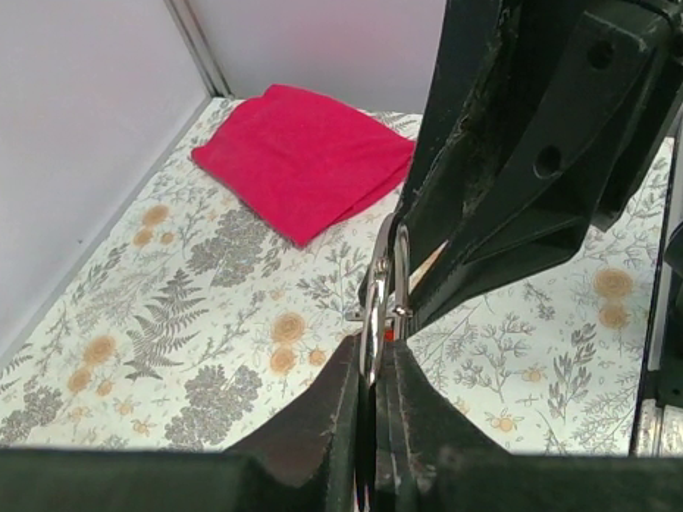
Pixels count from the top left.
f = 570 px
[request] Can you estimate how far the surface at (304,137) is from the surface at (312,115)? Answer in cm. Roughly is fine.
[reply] 5 centimeters
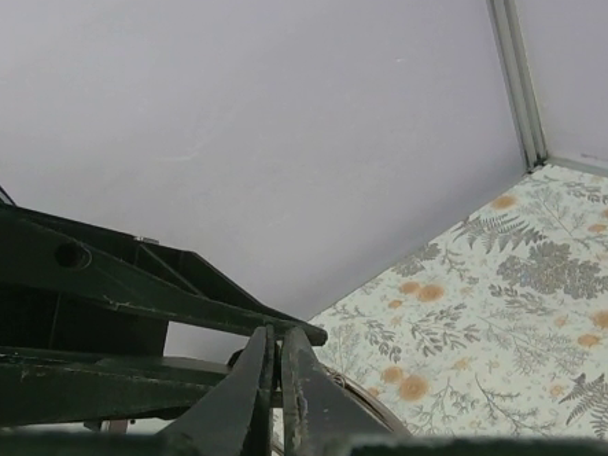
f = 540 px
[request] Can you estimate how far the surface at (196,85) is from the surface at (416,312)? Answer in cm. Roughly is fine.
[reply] 45 centimeters
